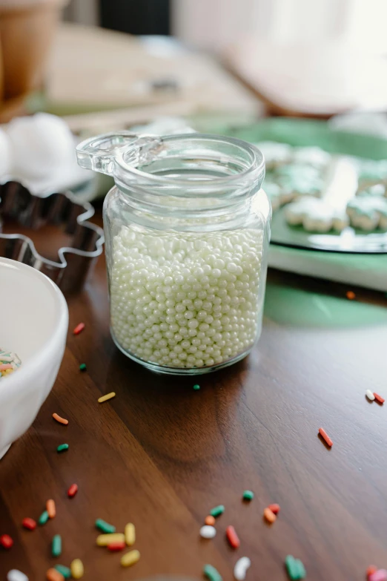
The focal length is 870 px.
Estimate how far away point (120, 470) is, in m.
0.30
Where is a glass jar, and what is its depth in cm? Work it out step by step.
Pixel: (184, 248)
Edges: (170, 136), (197, 372)
Size in the image = √((197 - 170)² + (372 - 136)²) = 238 px
Real size ≈ 8.8 cm
Distance = focal length · real size / size in the image = 870 · 8.8 / 238 = 32.2 cm
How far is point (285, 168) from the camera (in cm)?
47.6
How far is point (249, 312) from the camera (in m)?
0.33
